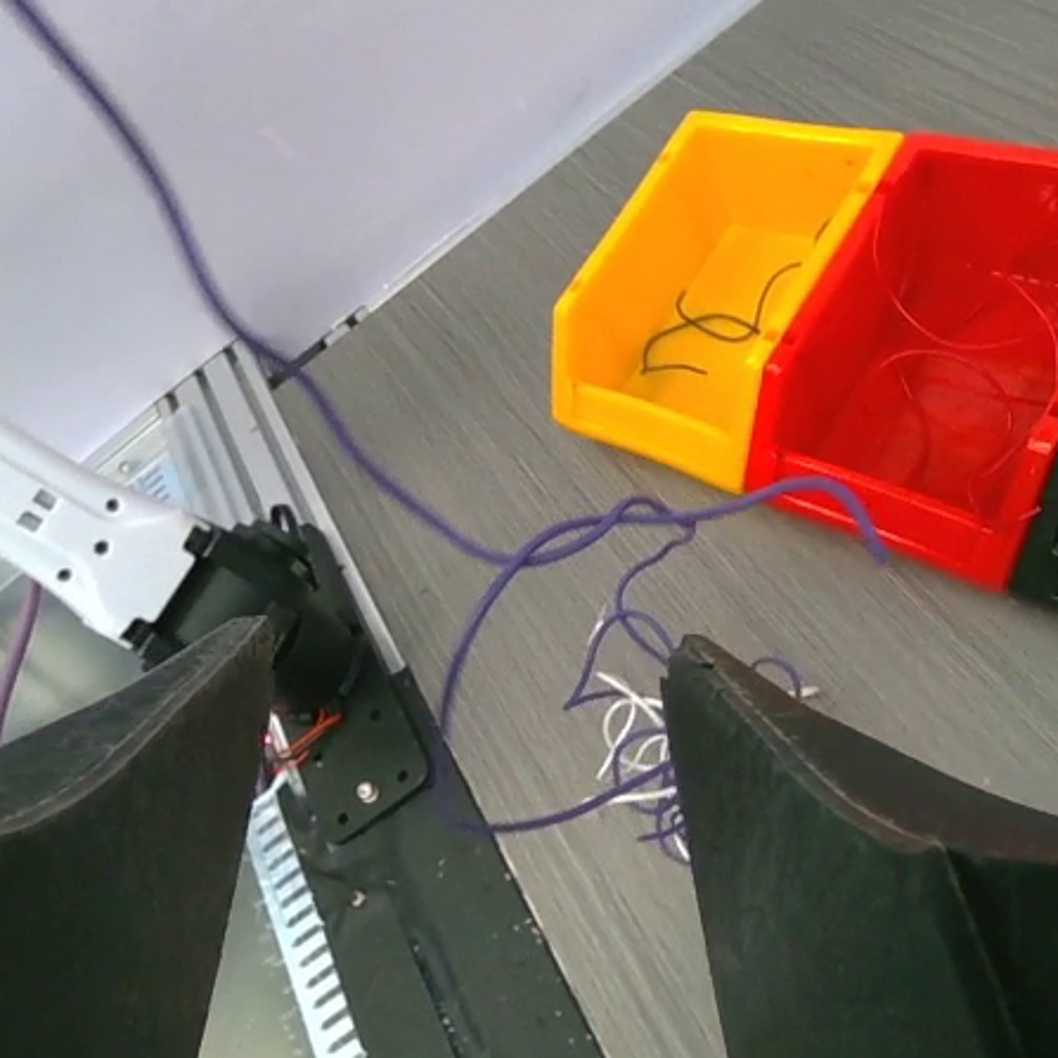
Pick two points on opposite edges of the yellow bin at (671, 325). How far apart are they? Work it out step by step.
Actual size ≈ 18.2 cm
Opposite edges: (625, 449), (774, 121)
Size in pixels = √((774 − 625)² + (449 − 121)²) = 360 px
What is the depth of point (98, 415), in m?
0.720
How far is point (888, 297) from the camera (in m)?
0.452
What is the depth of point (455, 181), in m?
0.703
